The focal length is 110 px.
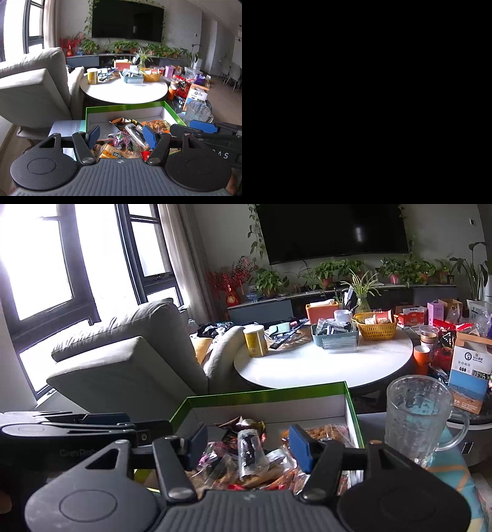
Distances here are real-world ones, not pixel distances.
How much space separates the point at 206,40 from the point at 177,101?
364.2 cm

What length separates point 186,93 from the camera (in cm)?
89.0

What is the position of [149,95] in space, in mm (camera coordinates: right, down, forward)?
(193, -39, 765)

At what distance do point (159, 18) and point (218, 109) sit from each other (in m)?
2.305

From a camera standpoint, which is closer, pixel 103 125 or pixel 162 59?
pixel 103 125

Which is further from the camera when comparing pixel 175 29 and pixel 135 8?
pixel 175 29

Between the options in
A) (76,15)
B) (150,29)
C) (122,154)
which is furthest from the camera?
(150,29)

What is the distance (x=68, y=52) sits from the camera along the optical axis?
1.995m

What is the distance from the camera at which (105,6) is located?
1.709 m

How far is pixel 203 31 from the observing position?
2.415 meters

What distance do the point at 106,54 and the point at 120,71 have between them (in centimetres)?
137.2

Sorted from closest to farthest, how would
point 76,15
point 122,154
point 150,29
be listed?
point 122,154
point 76,15
point 150,29

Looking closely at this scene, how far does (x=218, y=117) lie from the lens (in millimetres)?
1293

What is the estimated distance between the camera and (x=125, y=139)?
266 mm

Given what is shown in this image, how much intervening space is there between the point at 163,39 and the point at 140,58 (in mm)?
1809

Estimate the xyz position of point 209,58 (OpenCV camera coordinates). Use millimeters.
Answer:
(3219, -1581, 3001)

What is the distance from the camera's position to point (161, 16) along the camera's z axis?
1983 millimetres

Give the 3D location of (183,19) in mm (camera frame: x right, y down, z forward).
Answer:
(1645, -2158, 2077)

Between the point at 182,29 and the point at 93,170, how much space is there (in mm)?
3355

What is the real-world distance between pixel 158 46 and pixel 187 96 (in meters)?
2.040

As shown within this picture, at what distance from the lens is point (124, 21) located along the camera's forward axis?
1.970 meters

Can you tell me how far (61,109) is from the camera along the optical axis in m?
0.539
